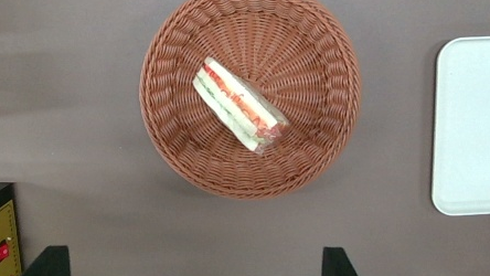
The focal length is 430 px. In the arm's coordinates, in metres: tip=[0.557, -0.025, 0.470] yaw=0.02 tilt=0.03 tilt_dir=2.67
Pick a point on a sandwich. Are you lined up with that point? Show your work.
Sandwich: at (241, 105)
Where the gripper would land: (228, 113)
Offset right in the image ≈ 0.016 m
Offset up in the image ≈ 0.011 m
Image right, in the arm's axes = (cos(yaw), sin(yaw)) = (cos(0.02), sin(0.02)) = (1.000, 0.020)
Image up, in the arm's axes = (-sin(yaw), cos(yaw)) = (-0.020, 1.000)
Move = offset right × image right + offset up × image up = 0.016 × (1.000, 0.020) + 0.011 × (-0.020, 1.000) = (0.016, 0.011) m
Goal = tip + move = (0.557, -0.025) + (0.016, 0.011) = (0.573, -0.014) m
Distance to move = √(0.016² + 0.011²) = 0.019 m
Lined up (within 0.02 m)? 0.019 < 0.02, so yes
